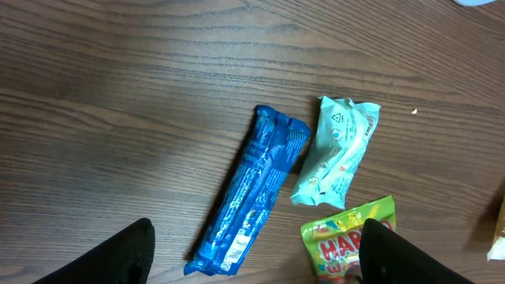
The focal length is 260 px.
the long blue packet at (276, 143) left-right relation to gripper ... right
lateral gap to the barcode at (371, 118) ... 0.13 m right
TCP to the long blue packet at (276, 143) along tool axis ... 0.15 m
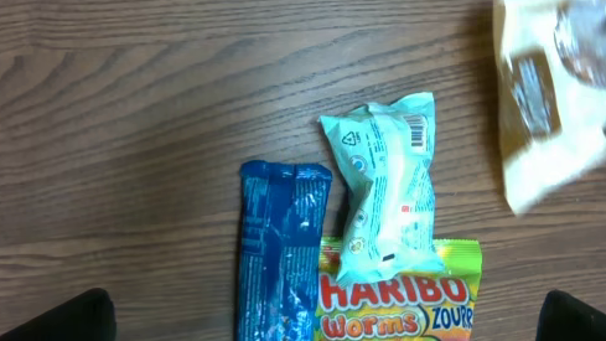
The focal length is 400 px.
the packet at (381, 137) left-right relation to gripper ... right
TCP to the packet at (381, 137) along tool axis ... 0.17 m
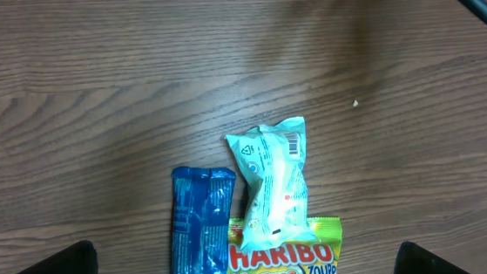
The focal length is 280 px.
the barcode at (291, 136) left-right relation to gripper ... right
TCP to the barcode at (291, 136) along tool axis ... 0.19 m
